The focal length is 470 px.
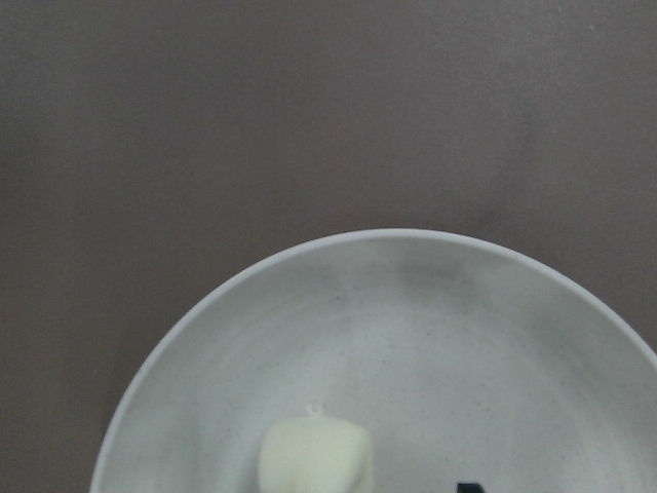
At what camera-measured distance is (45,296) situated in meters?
0.193

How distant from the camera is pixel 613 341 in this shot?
0.151 metres

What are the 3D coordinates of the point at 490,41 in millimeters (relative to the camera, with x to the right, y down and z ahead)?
(65, -82, 191)

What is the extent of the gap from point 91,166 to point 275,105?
0.081 m

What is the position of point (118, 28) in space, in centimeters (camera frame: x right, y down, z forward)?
(-9.1, -9.4, 20.5)

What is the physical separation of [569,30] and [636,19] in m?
0.027

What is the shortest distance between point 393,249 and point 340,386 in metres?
0.055

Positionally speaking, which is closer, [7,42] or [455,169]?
[455,169]

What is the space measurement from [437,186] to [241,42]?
10.2cm

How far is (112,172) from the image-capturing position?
0.647 ft

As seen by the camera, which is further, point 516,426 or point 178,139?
point 178,139

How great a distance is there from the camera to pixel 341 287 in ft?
0.563

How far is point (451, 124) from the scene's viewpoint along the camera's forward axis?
188 millimetres

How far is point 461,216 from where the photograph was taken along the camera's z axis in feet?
0.601

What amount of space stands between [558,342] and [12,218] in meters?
0.219

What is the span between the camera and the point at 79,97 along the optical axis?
0.202m

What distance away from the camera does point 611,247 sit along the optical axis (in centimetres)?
17.7

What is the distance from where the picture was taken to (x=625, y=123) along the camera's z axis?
7.18 inches

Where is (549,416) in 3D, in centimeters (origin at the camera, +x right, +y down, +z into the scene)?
(7.7, 6.0, 16.6)

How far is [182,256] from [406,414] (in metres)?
0.105
